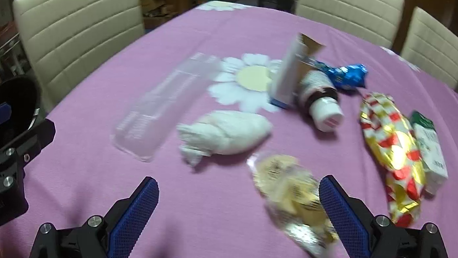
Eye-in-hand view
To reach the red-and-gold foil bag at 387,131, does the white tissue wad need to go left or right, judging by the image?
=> right
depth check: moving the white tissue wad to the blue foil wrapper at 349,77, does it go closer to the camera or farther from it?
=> farther
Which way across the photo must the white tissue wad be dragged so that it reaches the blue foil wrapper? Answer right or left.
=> right
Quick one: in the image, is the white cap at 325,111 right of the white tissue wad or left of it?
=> right
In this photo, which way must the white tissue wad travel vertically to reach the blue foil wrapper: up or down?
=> up
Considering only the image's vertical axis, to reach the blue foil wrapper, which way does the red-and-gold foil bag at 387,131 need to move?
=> up
